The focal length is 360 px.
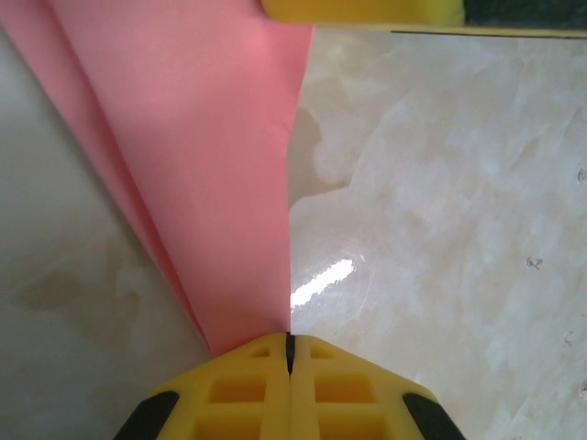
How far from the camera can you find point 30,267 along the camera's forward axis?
68 mm

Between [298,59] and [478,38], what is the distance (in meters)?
0.077

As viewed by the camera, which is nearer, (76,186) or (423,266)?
(76,186)

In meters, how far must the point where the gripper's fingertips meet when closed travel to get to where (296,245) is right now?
0.029

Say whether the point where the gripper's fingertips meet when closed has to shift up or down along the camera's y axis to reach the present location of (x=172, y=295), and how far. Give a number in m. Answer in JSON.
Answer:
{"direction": "up", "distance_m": 0.018}

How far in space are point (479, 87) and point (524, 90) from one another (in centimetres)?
2.8

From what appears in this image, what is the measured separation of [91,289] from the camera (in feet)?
0.241

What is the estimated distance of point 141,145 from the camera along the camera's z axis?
0.072m

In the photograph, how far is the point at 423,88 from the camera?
0.113m

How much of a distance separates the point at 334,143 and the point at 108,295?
67mm

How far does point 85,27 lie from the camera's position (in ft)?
0.210

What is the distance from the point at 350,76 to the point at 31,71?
0.242ft

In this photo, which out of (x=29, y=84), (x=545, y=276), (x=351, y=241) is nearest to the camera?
(x=29, y=84)

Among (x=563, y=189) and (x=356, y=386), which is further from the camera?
(x=563, y=189)

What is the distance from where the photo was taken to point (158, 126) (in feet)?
0.237

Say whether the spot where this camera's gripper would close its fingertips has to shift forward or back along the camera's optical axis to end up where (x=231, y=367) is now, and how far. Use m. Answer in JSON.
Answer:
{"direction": "back", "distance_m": 0.021}

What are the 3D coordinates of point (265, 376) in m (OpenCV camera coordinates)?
(-0.004, 0.030, 0.070)

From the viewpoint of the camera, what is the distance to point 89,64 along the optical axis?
6.5 centimetres

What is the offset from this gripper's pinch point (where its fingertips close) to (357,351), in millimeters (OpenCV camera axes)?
(20, 5, 16)

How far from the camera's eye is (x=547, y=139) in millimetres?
149

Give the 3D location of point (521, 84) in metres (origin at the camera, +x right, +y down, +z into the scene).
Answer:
(0.090, -0.053, 0.137)

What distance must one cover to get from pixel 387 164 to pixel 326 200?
2.4 cm

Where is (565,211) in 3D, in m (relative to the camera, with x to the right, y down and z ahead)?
(0.126, -0.005, 0.162)

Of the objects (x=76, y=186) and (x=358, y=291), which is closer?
(x=76, y=186)

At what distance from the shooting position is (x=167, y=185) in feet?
0.246

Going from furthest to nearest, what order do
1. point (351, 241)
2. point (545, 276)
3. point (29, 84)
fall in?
1. point (545, 276)
2. point (351, 241)
3. point (29, 84)
